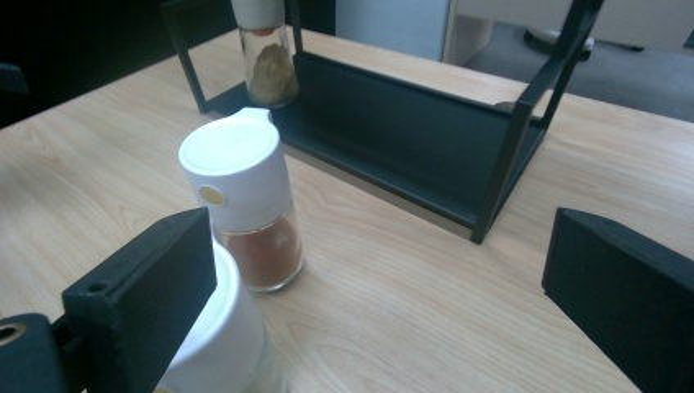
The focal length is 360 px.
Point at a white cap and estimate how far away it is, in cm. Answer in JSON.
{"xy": [229, 151], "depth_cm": 23.1}
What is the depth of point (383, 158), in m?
0.436
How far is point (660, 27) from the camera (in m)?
1.241
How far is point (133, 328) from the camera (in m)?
0.062
